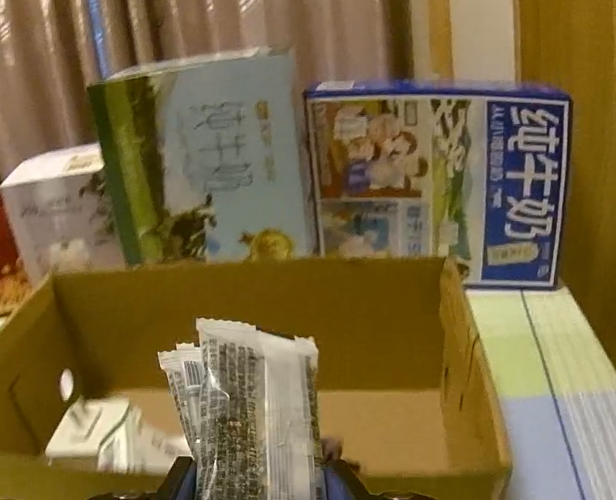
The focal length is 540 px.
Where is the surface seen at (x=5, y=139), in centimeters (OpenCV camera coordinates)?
(-90.3, -37.2, 146.6)

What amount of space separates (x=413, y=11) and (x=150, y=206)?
3.211 feet

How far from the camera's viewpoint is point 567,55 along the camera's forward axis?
587mm

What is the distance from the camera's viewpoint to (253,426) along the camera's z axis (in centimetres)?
13.4

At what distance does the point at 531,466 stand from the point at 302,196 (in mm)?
335

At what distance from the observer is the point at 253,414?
137 millimetres

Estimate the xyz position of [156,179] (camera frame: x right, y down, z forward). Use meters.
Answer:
(-0.154, -0.076, 0.548)

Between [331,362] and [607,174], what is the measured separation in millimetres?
467

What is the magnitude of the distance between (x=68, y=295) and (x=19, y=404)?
109mm

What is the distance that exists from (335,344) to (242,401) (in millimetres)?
309

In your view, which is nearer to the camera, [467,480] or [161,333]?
[467,480]

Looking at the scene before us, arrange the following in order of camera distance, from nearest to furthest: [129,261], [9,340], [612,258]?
[9,340], [129,261], [612,258]

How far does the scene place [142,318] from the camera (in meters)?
0.445

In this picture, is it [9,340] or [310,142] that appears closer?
[9,340]

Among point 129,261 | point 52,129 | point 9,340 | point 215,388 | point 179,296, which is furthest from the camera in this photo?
point 52,129

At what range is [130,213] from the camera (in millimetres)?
565

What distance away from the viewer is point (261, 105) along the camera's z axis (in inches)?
20.29

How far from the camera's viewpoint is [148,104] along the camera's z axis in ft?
1.684

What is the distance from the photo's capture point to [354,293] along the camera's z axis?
42.0cm

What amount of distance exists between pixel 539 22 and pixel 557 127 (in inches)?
6.09

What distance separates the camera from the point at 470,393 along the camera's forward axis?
301mm

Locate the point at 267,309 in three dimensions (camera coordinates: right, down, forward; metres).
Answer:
(-0.032, 0.047, 0.432)

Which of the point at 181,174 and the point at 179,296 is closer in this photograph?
the point at 179,296
